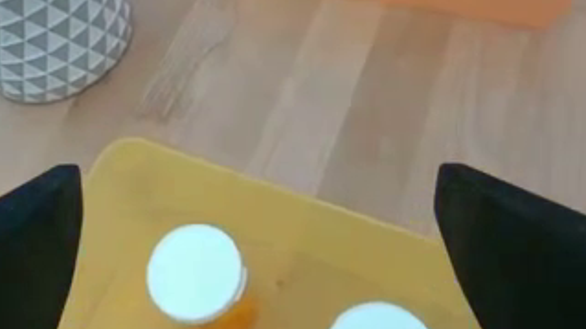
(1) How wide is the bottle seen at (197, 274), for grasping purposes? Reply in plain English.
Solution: Around 1.6 in, I'd say.
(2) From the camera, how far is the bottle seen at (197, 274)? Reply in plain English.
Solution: 10.6 in, roughly.
